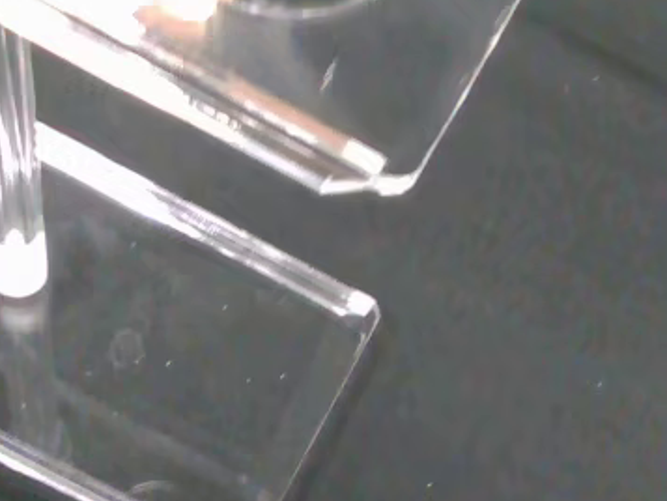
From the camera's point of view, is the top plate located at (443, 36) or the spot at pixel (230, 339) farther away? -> The more distant is the spot at pixel (230, 339).
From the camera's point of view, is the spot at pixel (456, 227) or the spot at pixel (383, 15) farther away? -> The more distant is the spot at pixel (456, 227).
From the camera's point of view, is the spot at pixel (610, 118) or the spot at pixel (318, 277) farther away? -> The more distant is the spot at pixel (610, 118).
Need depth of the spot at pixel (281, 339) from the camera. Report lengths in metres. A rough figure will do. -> Roughly 0.35 m.
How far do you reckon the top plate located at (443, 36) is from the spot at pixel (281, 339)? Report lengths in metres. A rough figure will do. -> Straight line: 0.19 m.
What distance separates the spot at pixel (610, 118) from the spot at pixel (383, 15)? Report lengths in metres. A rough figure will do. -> I'd say 0.26 m.
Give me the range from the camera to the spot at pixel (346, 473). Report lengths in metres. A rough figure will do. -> Roughly 0.34 m.
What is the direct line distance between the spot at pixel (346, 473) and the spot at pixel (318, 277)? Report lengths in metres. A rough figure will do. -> approx 0.07 m
